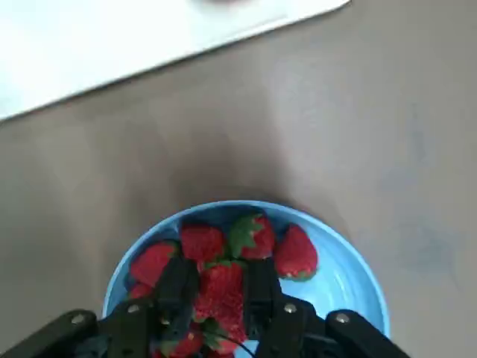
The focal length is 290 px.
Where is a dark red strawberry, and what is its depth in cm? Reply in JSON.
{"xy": [146, 268], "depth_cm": 18.9}
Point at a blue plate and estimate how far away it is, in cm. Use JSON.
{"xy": [343, 283], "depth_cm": 20.6}
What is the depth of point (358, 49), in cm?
18.7
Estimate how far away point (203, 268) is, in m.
0.183
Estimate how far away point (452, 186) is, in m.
0.198
